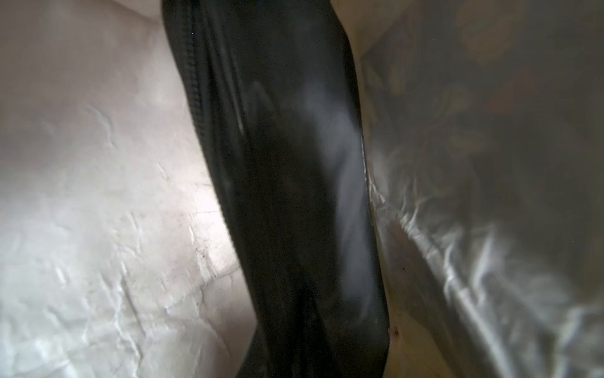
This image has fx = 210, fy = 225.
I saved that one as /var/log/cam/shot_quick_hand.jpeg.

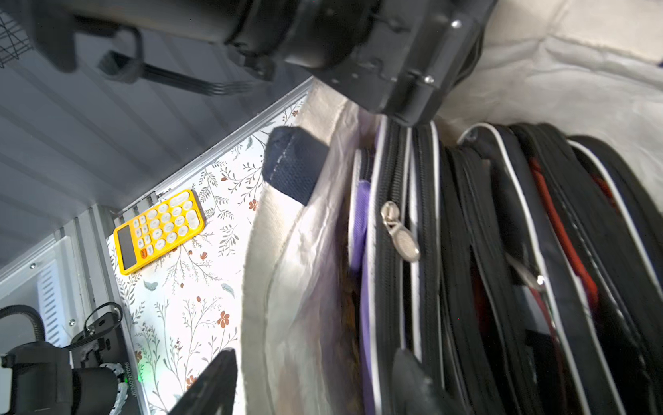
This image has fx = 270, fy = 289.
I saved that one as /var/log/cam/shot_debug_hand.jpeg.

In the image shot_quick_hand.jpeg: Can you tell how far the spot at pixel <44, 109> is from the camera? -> From the lens, the spot at pixel <44, 109> is about 4.3 inches away.
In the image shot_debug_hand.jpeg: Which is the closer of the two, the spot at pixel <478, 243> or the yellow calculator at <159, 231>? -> In the depth comparison of the spot at pixel <478, 243> and the yellow calculator at <159, 231>, the closer one is the spot at pixel <478, 243>.
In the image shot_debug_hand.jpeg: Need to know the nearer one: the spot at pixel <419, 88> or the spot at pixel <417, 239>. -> Looking at the spot at pixel <419, 88> and the spot at pixel <417, 239>, the camera sits closer to the spot at pixel <419, 88>.
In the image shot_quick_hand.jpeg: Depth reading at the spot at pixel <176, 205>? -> The spot at pixel <176, 205> is at a depth of 5.5 inches.
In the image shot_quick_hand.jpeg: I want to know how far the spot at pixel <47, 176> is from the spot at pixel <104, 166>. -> The vector from the spot at pixel <47, 176> to the spot at pixel <104, 166> has a length of 0.9 inches.
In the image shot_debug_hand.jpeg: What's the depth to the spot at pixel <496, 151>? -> The spot at pixel <496, 151> appears at a camera distance of 7.4 inches.
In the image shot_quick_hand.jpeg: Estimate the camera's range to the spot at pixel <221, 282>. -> The camera depth at the spot at pixel <221, 282> is 5.9 inches.
